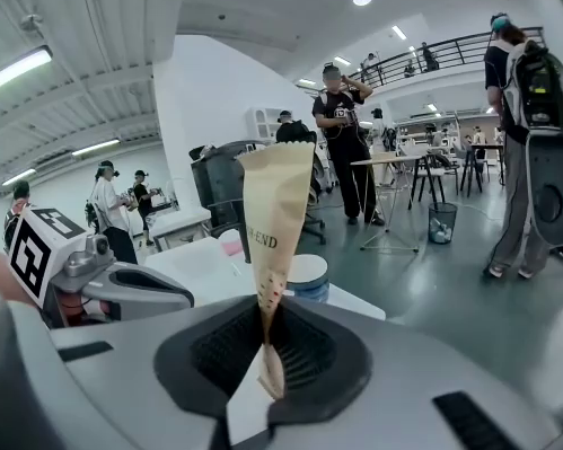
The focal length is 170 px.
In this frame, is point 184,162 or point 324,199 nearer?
point 184,162

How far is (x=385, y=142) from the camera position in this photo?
286.5 centimetres

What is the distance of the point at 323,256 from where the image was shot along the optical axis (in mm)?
1284

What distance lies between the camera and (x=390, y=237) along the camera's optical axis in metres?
1.317

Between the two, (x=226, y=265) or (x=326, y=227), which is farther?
(x=326, y=227)

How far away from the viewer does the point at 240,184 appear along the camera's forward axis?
5.301 ft

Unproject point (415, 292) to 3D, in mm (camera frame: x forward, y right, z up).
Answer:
(763, 722, -371)

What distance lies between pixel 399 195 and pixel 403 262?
5.787ft

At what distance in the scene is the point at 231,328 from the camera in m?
0.082

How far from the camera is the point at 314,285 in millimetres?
216

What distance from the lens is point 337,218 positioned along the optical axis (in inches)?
77.47

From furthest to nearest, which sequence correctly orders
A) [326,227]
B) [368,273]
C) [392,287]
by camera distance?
[326,227], [368,273], [392,287]

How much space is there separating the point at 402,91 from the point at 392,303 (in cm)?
573.1

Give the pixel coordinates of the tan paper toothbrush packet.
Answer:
[278, 206]

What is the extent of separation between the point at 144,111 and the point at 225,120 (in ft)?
6.474

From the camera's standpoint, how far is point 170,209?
2.117 m

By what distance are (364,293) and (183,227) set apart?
1.378m

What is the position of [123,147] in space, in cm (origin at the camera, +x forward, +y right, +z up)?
(339.1, -441.4, 213.4)
